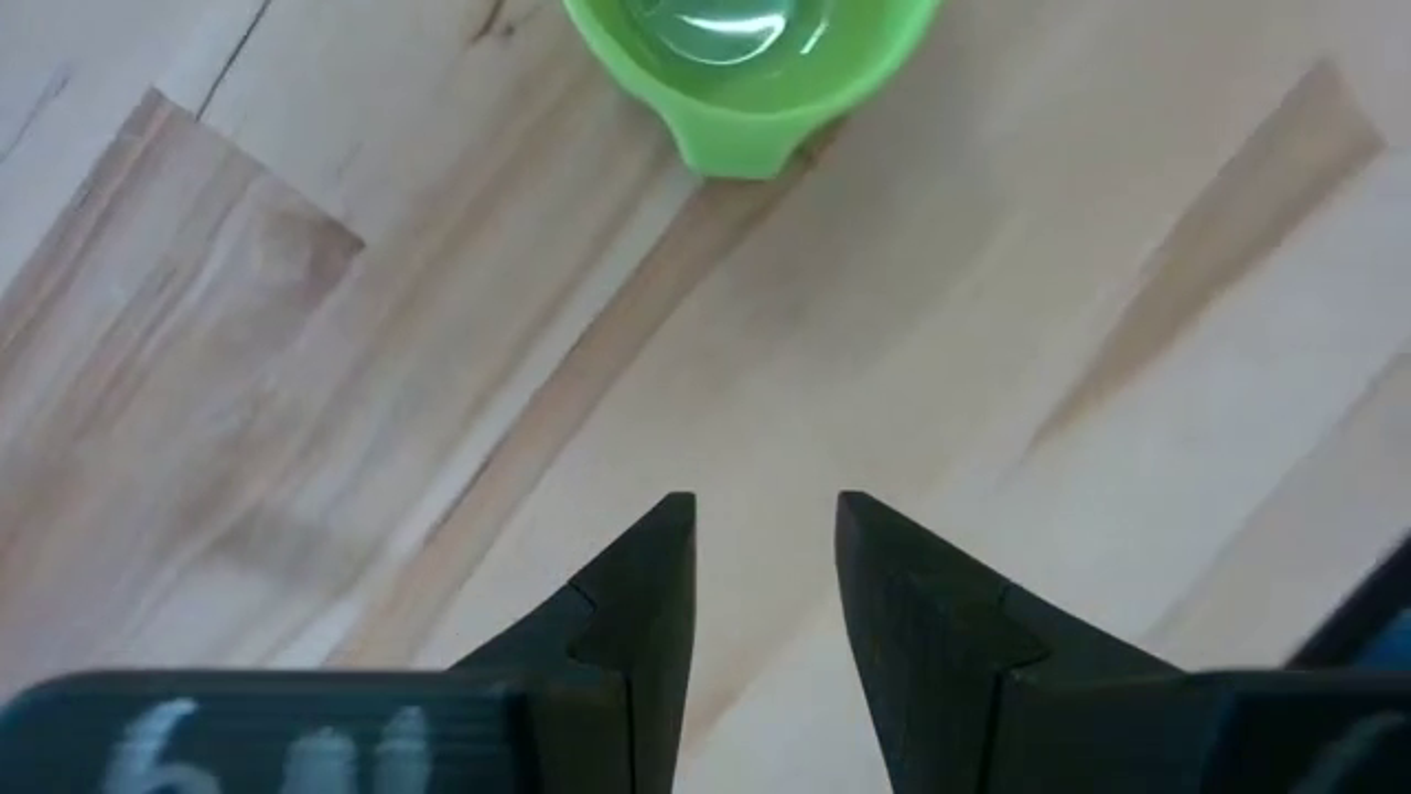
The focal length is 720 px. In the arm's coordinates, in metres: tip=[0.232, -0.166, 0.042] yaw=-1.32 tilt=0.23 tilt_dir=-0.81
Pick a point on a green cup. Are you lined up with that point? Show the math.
Green cup: pixel (739, 54)
Spot straight below the gripper: (706, 431)
Gap right in the image ≈ 0.007 m
Gap up in the image ≈ 0.079 m
Image right, in the arm's axes = (cos(yaw), sin(yaw)) = (cos(-1.32), sin(-1.32)) = (0.248, -0.969)
Image up, in the arm's axes = (-sin(yaw), cos(yaw)) = (0.969, 0.248)
Move = gap right × image right + gap up × image up = 0.007 × (0.248, -0.969) + 0.079 × (0.969, 0.248) = (0.078, 0.013) m
Target = tip + move = (0.232, -0.166) + (0.078, 0.013) = (0.310, -0.153) m
Length of the move = √(0.078² + 0.013²) = 0.079 m
Lined up (within 0.02 m)? 0.079 ≥ 0.02, so no
